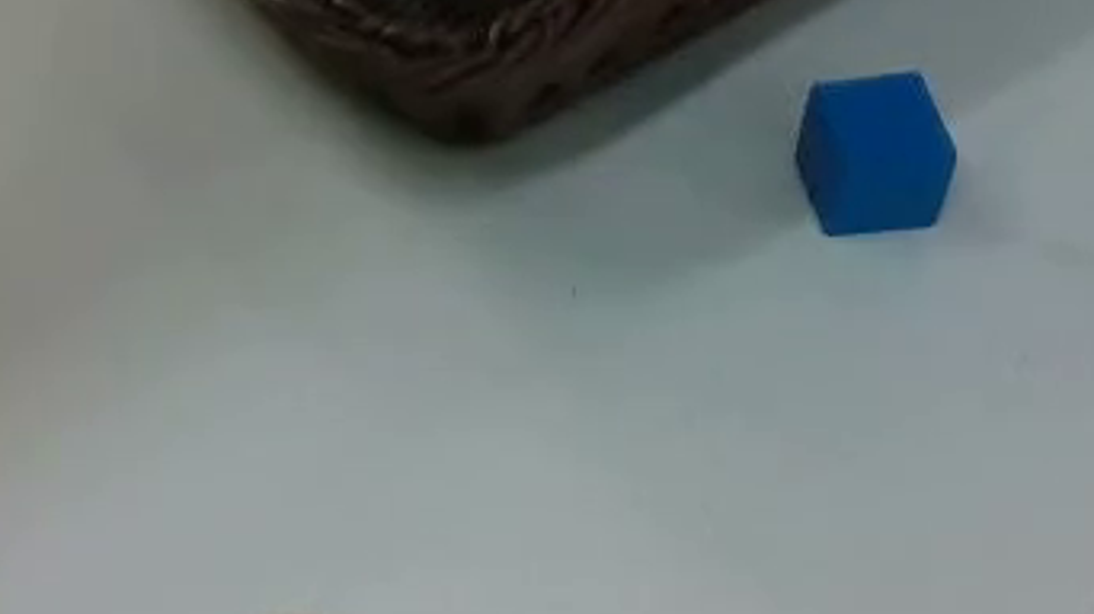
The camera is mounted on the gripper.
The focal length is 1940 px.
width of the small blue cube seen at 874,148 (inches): 1.6
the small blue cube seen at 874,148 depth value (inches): 19.5
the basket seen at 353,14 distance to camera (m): 0.486
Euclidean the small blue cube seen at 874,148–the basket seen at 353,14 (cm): 13.6
